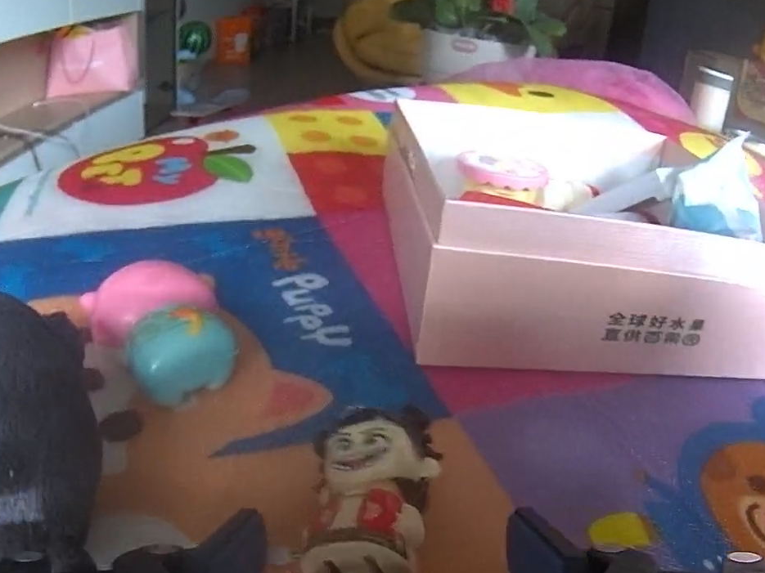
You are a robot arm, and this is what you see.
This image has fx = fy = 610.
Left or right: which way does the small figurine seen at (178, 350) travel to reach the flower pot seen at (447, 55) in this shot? right
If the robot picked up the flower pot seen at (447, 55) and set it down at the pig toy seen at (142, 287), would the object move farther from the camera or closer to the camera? closer
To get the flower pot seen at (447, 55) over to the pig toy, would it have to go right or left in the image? left
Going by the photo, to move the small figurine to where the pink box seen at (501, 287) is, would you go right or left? right
